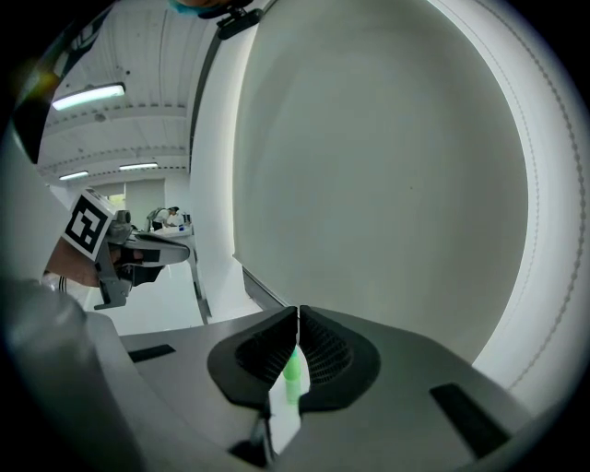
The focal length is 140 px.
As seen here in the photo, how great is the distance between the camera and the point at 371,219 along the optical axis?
15.1cm

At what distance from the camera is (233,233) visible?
65.8 centimetres

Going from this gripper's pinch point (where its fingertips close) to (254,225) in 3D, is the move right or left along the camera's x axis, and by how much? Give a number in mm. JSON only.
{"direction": "left", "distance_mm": 120}

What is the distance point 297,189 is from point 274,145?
14.6 centimetres

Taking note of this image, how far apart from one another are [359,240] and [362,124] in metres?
0.147

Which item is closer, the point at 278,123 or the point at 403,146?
the point at 403,146

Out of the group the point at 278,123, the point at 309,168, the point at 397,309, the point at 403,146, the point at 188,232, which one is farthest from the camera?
the point at 188,232

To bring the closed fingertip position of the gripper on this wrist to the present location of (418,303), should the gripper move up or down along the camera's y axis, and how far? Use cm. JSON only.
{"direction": "down", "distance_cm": 2.1}

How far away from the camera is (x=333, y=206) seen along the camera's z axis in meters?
0.192

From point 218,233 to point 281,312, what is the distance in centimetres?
64.6

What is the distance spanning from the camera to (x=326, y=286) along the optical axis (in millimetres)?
222

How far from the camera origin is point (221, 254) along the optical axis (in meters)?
0.644

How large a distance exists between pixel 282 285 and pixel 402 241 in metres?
0.279

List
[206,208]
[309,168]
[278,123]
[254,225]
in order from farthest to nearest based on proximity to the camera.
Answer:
1. [206,208]
2. [254,225]
3. [278,123]
4. [309,168]

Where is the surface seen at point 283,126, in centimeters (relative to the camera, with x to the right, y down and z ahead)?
(-2.6, -23.9, 25.8)

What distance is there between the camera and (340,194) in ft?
0.590

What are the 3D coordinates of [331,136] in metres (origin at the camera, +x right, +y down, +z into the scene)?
(0.052, -0.144, 0.174)

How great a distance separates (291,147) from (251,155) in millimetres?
225

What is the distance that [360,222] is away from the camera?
16.3 cm

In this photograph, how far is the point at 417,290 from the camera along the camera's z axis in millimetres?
115

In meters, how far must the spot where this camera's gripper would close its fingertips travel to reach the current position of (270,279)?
0.291

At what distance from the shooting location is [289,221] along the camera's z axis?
0.282 metres

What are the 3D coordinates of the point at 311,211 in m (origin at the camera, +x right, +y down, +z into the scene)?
(0.026, -0.041, 0.229)

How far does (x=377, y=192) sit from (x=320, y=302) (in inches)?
8.05

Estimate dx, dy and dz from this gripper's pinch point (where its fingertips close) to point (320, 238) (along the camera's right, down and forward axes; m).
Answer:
(0.047, -0.049, 0.113)

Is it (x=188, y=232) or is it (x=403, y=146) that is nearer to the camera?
(x=403, y=146)

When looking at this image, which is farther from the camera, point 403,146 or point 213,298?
point 213,298
